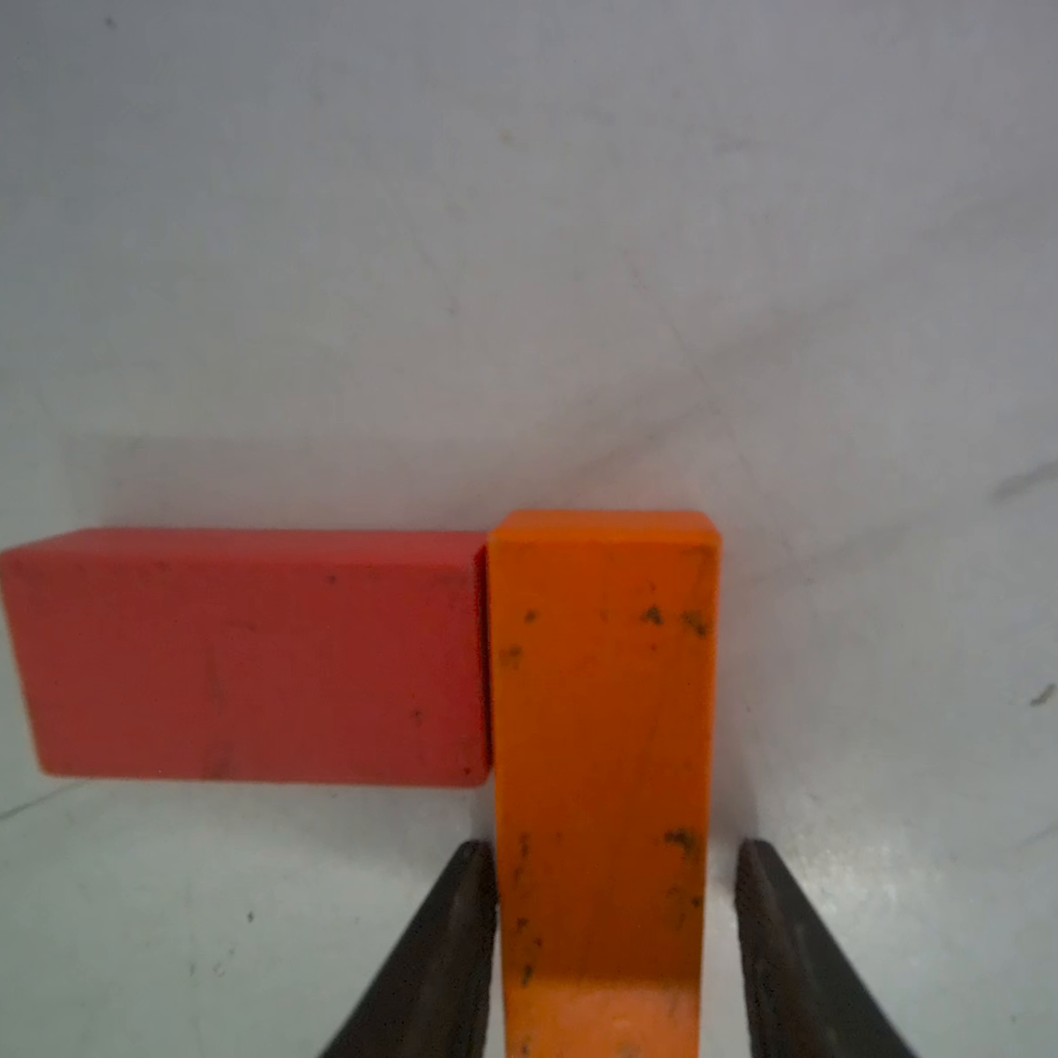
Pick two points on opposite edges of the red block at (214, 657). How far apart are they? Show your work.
Real size ≈ 5.6 cm
Opposite edges: (14, 655), (484, 660)
Size in the image = √((484 − 14)² + (660 − 655)²) = 470 px
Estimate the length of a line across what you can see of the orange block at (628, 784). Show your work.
Real size ≈ 2.7 cm
Opposite edges: (494, 784), (711, 784)
Size in the image = 711 − 494 = 217 px
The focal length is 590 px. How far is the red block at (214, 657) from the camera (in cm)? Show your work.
Depth = focal length × real size ÷ size in the image = 590 × 5.6 ÷ 470 = 7.0 cm
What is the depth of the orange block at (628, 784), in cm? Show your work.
Depth = focal length × real size ÷ size in the image = 590 × 2.7 ÷ 217 = 7.3 cm
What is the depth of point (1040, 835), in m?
0.090
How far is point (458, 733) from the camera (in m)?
0.072
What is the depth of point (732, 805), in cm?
9.0
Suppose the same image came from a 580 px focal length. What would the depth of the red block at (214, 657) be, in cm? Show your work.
Depth = focal length × real size ÷ size in the image = 580 × 5.6 ÷ 470 = 6.9 cm
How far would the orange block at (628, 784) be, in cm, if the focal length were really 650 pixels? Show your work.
Depth = focal length × real size ÷ size in the image = 650 × 2.7 ÷ 217 = 8.1 cm
